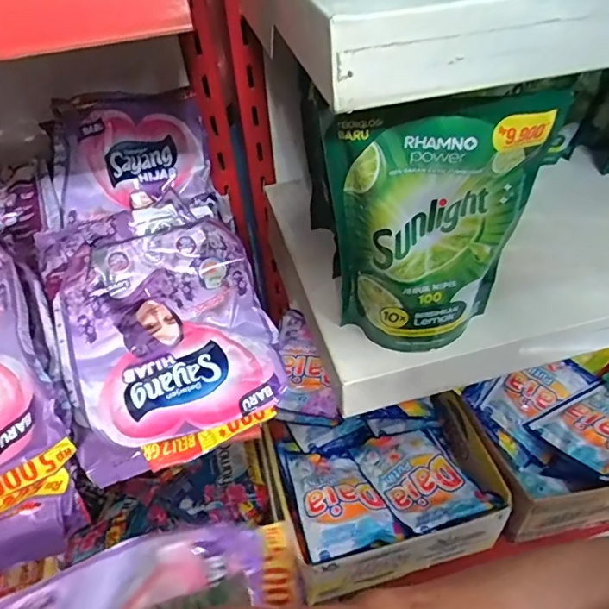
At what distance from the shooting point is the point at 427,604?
244mm

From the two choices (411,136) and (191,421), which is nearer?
(411,136)

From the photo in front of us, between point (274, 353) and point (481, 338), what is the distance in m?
0.18

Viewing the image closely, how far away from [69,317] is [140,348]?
0.06m

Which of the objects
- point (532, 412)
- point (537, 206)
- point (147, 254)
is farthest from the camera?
point (532, 412)

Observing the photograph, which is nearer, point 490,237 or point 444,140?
point 444,140

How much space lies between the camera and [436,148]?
31.4cm

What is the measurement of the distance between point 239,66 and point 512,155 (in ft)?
0.99

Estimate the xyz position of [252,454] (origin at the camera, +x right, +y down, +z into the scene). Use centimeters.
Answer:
(-6.5, 18.7, 63.7)

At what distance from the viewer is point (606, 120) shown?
560mm

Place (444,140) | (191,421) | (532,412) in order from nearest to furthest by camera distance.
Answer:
1. (444,140)
2. (191,421)
3. (532,412)

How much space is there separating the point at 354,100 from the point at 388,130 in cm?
7.2

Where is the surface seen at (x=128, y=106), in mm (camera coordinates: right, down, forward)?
(-166, -186, 478)

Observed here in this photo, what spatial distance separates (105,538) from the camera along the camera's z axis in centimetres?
56.1

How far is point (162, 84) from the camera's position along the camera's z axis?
0.52m

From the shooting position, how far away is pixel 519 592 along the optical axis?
267mm

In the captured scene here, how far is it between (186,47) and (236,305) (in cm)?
27.5

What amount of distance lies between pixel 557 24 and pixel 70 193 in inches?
16.54

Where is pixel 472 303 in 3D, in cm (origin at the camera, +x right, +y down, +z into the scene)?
(14.0, -0.1, 42.5)

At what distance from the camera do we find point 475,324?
17.01 inches

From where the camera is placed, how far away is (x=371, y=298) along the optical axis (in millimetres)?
392

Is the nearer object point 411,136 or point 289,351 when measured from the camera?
point 411,136

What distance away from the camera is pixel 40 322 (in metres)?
0.37
